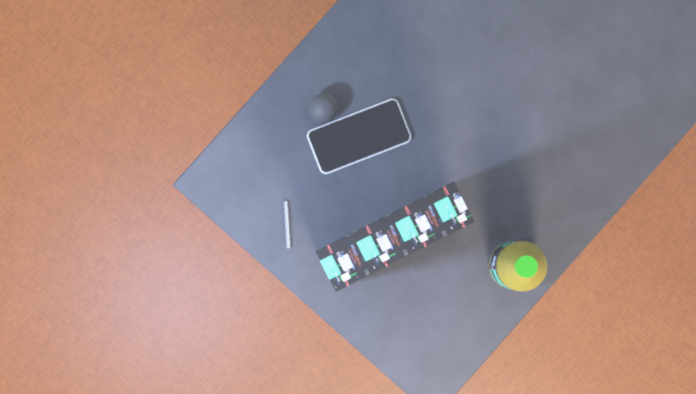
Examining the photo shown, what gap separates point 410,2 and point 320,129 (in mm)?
230

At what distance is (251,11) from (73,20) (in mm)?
366

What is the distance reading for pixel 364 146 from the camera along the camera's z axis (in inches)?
90.62

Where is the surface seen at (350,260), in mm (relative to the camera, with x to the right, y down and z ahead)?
(4, 82, 2024)

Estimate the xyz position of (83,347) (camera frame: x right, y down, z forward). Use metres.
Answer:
(-0.541, 0.308, 3.222)

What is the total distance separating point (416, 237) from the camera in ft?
6.65

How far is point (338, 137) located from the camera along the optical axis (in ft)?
7.55

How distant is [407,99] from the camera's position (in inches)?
91.06

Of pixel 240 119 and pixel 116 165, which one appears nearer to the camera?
pixel 240 119

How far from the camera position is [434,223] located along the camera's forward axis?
202.7 centimetres

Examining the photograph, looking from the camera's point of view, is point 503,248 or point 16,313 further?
point 16,313

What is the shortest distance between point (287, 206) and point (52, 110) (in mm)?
1087

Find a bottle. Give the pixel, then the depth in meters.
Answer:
(518, 265), 2.145 meters

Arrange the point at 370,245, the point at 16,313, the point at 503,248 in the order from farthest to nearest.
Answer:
1. the point at 16,313
2. the point at 503,248
3. the point at 370,245

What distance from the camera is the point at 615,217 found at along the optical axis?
3.25m

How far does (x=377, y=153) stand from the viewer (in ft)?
7.55

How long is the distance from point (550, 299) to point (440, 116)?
1.02 meters

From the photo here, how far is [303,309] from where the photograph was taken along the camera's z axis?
3.23 meters
